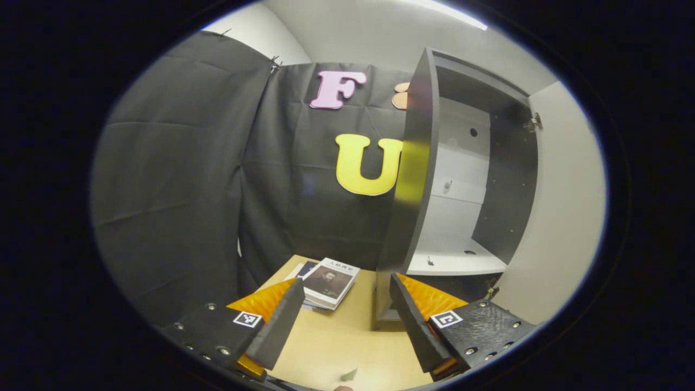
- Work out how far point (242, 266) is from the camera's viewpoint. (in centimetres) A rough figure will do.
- approx. 81 centimetres
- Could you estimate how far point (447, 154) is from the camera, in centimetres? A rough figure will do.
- approx. 52 centimetres
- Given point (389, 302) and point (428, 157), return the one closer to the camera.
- point (428, 157)
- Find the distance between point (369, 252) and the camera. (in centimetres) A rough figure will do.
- approx. 80 centimetres
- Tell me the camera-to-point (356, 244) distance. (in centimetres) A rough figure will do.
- approx. 80 centimetres
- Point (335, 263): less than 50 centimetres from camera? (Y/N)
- N
